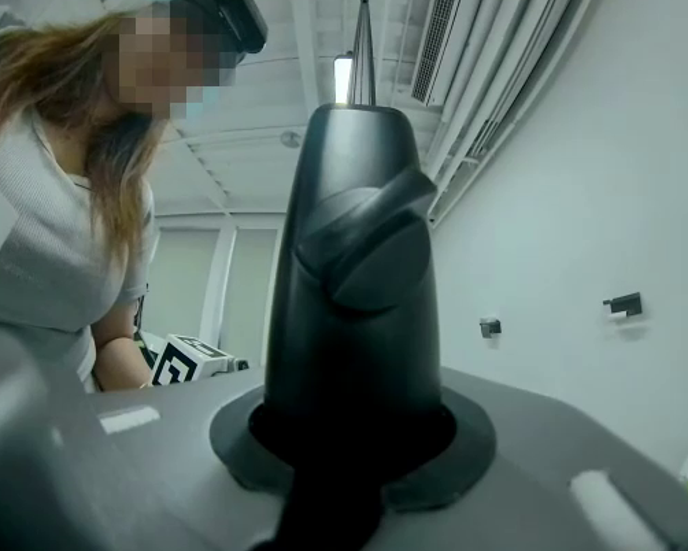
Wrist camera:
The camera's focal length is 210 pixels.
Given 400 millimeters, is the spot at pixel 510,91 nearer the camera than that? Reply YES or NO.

NO.

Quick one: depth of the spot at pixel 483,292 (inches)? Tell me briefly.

The spot at pixel 483,292 is at a depth of 64 inches.

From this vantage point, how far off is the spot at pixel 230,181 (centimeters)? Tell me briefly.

Measured from the camera, the spot at pixel 230,181 is 245 centimeters away.

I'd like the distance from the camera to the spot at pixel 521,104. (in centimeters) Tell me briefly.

Seen from the camera, the spot at pixel 521,104 lies at a depth of 84 centimeters.

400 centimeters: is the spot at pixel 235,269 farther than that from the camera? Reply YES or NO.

NO.

